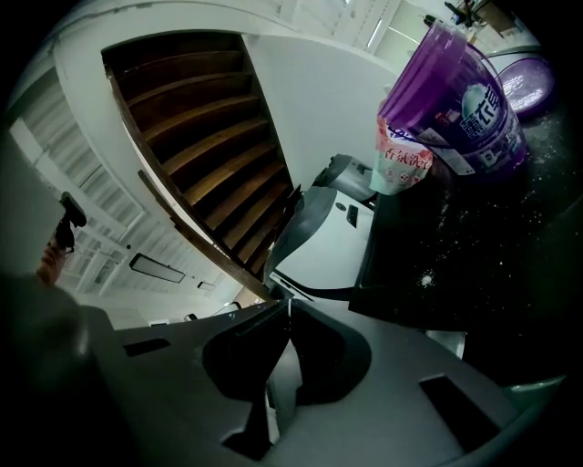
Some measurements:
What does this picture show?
A tilted wrist-camera view shows a dark gripper near a black surface with a purple tub and a small pouch on it, beside a white-and-grey machine, with brown wooden steps behind.
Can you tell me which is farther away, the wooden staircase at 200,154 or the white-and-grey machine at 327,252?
wooden staircase
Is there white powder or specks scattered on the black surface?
Yes, white specks are scattered across it.
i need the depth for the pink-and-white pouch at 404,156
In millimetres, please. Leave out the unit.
223
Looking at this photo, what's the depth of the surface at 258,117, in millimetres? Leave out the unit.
1226
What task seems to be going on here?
Possibly handling powder from a container; it's not clear.
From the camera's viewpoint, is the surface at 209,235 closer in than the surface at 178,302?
yep
